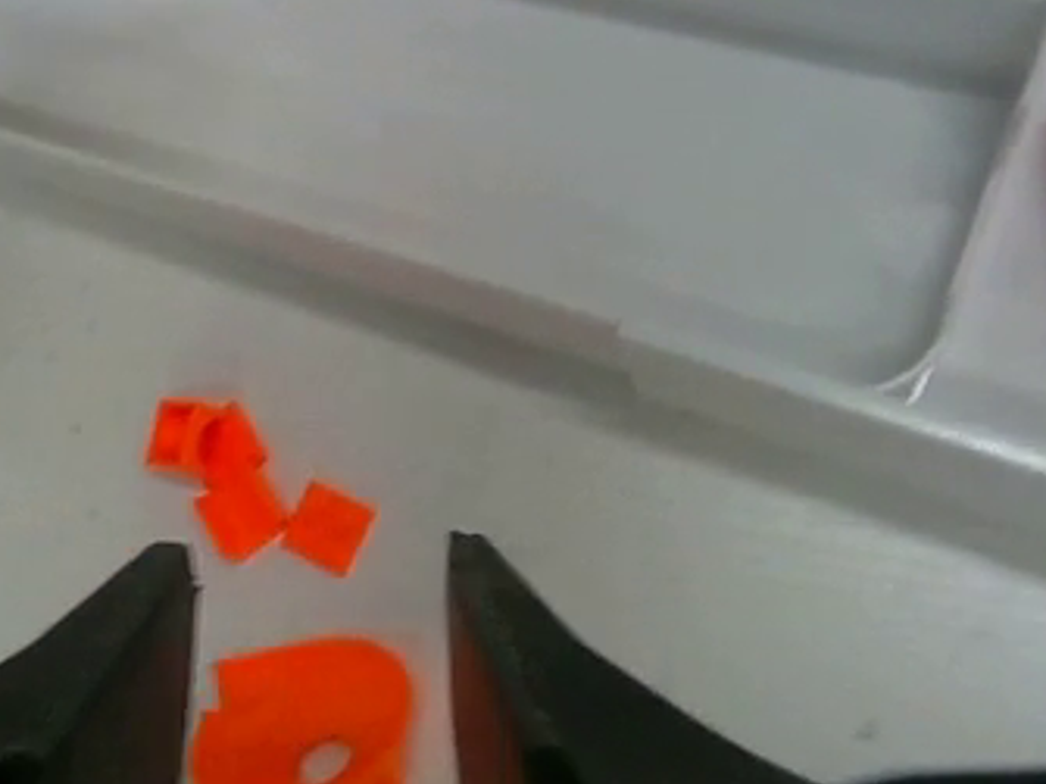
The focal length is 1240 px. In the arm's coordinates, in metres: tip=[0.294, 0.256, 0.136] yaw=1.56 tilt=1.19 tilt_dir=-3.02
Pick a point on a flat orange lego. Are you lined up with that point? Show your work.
Flat orange lego: pixel (304, 732)
Spot straight below the gripper: (511, 652)
Error right in the picture ~ -0.043 m
Error up in the picture ~ -0.015 m
Picture right, in the arm's axes = (cos(yaw), sin(yaw)) = (cos(1.56), sin(1.56)) = (0.011, 1.000)
Picture up, in the arm's axes = (-sin(yaw), cos(yaw)) = (-1.000, 0.011)
Move = error right * picture right + error up * picture up = -0.043 * (0.011, 1.000) + (-0.015) * (-1.000, 0.011) = (0.015, -0.043) m
Target = tip + move = (0.294, 0.256) + (0.015, -0.043) = (0.309, 0.213) m
Length of the move = sqrt(0.015**2 + (-0.043)**2) = 0.046 m
Lined up (within 0.02 m)? 0.046 >= 0.02, so no
